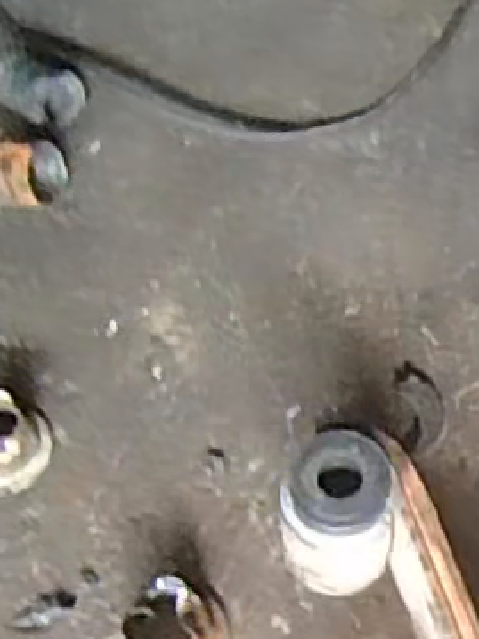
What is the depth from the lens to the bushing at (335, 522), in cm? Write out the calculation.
Edge pixels: (335, 429), (335, 596)
Actual size parallel to the image plane: about 8.4 cm
Apparent size = 596 - 429 = 167 px
Focal length: about 1040 px
Depth = focal length * actual size / apparent size = 1040 * 8.4 / 167 = 52.3 cm
